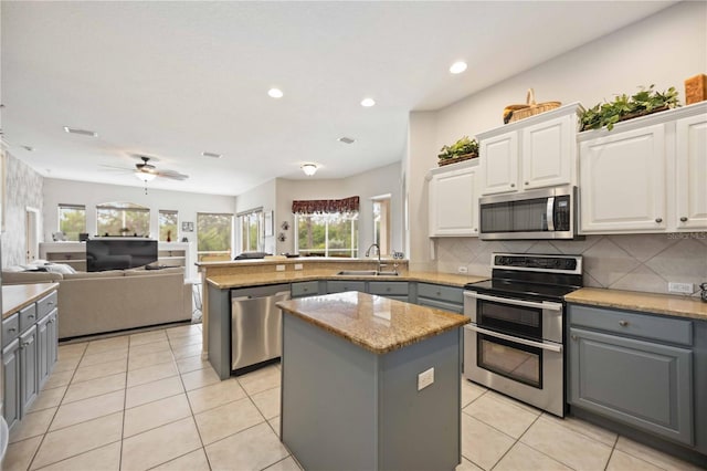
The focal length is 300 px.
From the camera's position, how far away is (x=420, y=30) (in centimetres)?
238

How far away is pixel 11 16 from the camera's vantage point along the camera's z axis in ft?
7.14

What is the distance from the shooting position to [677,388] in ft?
5.81

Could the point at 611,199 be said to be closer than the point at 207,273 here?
Yes

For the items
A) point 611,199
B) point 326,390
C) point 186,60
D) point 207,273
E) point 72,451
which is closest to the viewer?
point 326,390

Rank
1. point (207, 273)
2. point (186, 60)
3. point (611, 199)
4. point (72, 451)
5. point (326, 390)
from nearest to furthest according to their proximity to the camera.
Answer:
point (326, 390) → point (72, 451) → point (611, 199) → point (186, 60) → point (207, 273)

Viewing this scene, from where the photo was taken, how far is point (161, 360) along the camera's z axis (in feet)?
10.5

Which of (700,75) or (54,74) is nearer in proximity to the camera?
(700,75)

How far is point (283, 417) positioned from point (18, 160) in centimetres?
751

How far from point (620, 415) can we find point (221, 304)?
10.3ft

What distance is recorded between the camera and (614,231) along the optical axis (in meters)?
2.23

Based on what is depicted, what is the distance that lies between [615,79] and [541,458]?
2944mm

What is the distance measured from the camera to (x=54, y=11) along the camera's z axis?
2.16 metres

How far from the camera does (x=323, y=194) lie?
25.4 ft

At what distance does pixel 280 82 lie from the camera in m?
3.12

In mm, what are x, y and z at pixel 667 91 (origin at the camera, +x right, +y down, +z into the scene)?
(2328, -1068, 2189)

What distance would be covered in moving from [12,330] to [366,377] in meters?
2.32

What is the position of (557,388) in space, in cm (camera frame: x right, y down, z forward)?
(150, 113, 218)

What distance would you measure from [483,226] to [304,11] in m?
2.41

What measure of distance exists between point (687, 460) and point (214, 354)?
362cm

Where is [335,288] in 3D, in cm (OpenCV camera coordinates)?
(-21, 60, 338)

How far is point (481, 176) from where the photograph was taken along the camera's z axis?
2967 mm
